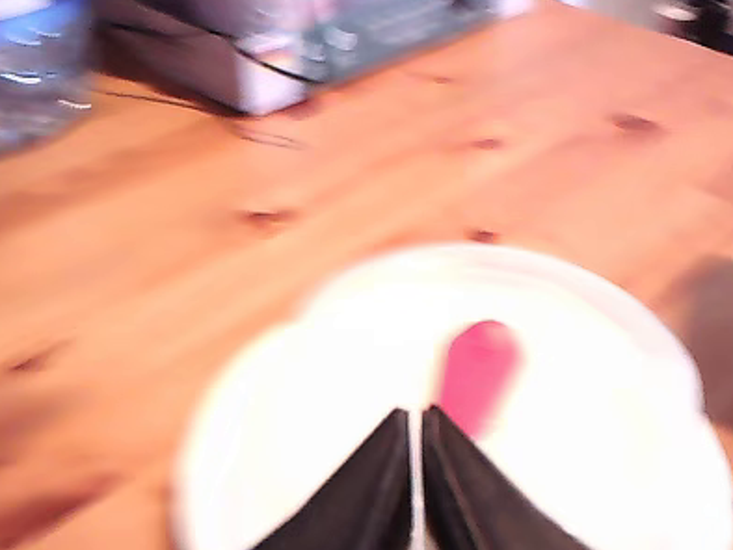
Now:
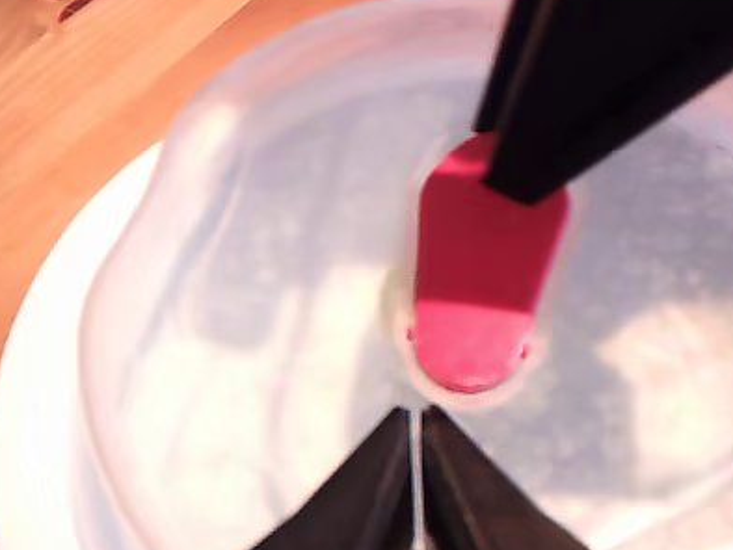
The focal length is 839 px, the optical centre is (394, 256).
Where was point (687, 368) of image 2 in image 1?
[614, 492]
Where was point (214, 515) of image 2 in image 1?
hidden
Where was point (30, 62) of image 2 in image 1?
[232, 262]
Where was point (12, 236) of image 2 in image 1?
[206, 360]
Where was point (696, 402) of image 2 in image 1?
[616, 512]
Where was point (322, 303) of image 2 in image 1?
hidden
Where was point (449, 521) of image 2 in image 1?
on the gripper
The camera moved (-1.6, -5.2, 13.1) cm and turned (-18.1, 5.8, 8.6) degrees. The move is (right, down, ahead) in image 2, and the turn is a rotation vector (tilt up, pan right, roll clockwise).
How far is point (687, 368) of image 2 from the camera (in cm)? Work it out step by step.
In image 1: (614, 492)
Lens distortion: small
With the camera's turn undone = (614, 492) rotated by (18.1, -5.8, -8.6) degrees = (531, 192)
Shift in y = 192 - 368 = -176 px
Pixels from centre = 192 - 256 = -64 px
Depth = (focal length * move down - pixels from centre * move ahead) / shift = (839 * (-5.2) - (-64) * 13.1) / (-176) = (-4362.8 - (-838.4)) / (-176) = -3524.4 / (-176) = 20.0 cm
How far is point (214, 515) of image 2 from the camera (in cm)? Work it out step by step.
In image 1: hidden, so can't triangulate
Depth: about 18.5 cm
